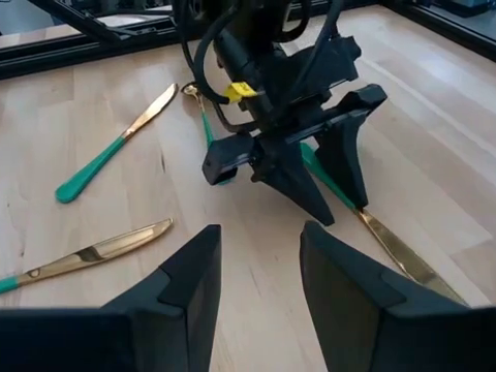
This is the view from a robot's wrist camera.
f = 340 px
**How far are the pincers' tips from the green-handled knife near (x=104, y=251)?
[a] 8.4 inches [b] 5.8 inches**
a

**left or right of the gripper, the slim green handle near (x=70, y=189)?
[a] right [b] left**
b

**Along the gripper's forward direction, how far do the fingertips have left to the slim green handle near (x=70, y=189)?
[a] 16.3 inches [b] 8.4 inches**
b

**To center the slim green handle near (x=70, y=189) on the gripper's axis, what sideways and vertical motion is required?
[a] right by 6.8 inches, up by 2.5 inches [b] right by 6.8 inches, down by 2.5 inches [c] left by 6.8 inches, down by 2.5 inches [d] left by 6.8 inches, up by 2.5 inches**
c

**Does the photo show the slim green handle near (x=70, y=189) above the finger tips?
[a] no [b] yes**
b

